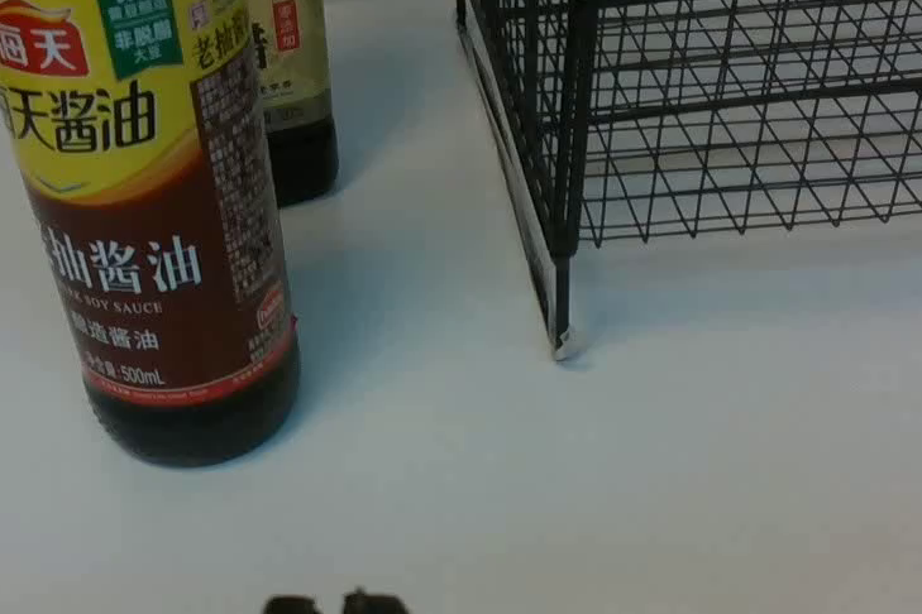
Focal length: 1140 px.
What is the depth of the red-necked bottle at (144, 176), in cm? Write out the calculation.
Real span ≈ 6.3 cm
Edges: (31, 209), (267, 141)
Span in the image = √((267 − 31)² + (209 − 141)²) = 246 px
Distance = focal length × real span ÷ span in the image = 1140 × 6.3 ÷ 246 = 29.2 cm
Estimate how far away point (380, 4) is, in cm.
56.0
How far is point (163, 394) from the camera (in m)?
0.320
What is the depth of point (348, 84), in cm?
50.7
